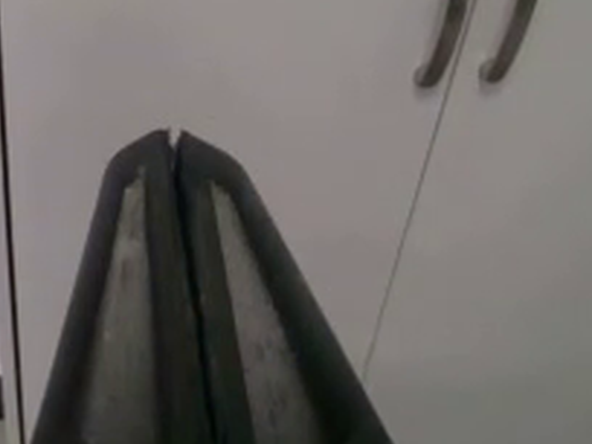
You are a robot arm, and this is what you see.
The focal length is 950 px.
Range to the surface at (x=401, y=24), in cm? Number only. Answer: 51.8
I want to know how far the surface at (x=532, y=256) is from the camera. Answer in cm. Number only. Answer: 67.6
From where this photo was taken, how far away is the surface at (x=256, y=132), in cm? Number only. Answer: 53.5
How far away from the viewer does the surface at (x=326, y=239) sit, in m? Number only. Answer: 0.614
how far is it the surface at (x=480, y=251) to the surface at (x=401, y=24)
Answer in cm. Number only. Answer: 19.6
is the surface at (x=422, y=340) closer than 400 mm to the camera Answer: Nope.
